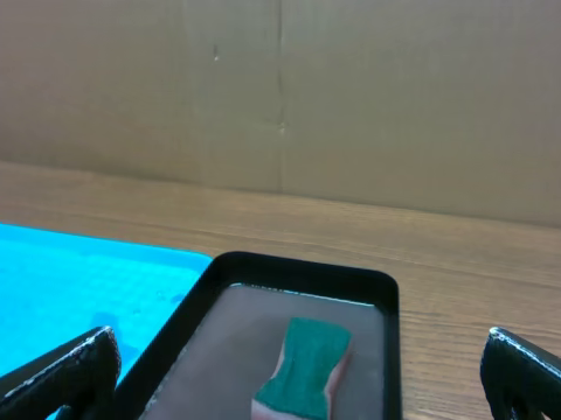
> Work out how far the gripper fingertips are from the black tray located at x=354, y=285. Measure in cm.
About 29.9 cm from the black tray located at x=354, y=285.
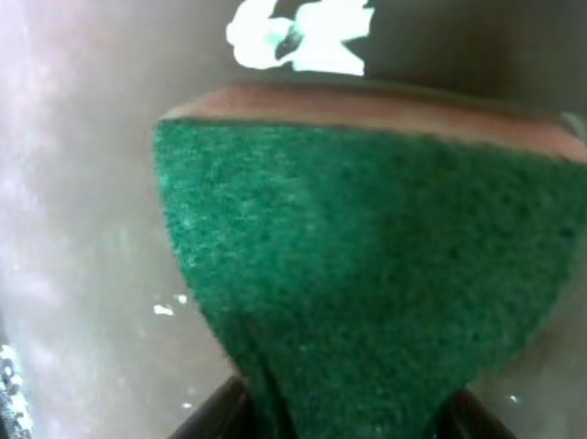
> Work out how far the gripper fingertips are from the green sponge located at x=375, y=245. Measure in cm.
About 4.2 cm from the green sponge located at x=375, y=245.
